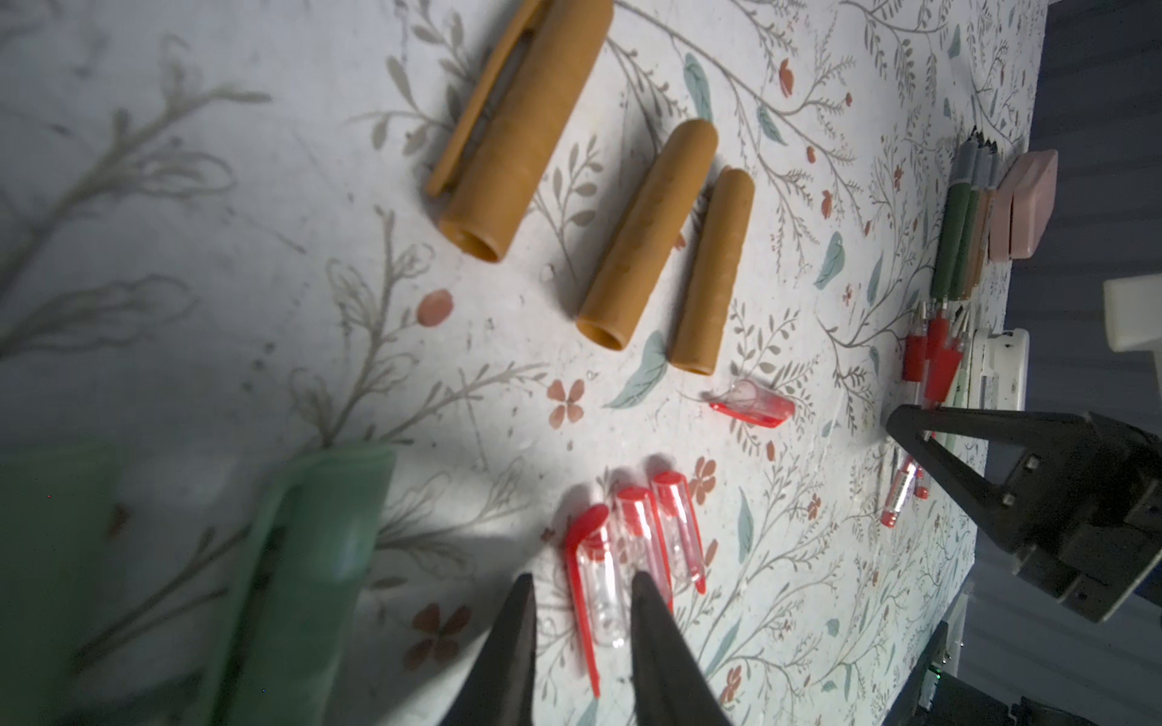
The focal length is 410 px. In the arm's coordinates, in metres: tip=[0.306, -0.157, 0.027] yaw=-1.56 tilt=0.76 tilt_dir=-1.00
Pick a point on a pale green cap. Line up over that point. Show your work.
Pale green cap: at (315, 565)
Where the gripper would land: (553, 571)
Error right in the image: about -0.051 m
Error up in the image: about 0.025 m
Image right, in the arm's axes = (cos(yaw), sin(yaw)) = (cos(-1.56), sin(-1.56)) = (0.011, -1.000)
Image up, in the arm's axes = (-sin(yaw), cos(yaw)) = (1.000, 0.011)
Move = error right * image right + error up * image up = -0.051 * (0.011, -1.000) + 0.025 * (1.000, 0.011) = (0.024, 0.051) m
New position = tip + move = (0.306, -0.157) + (0.024, 0.051) = (0.330, -0.106) m
Distance to move = sqrt(0.024^2 + 0.051^2) = 0.056 m
Lined up before moving (within 0.02 m)? 0.056 >= 0.02, so no
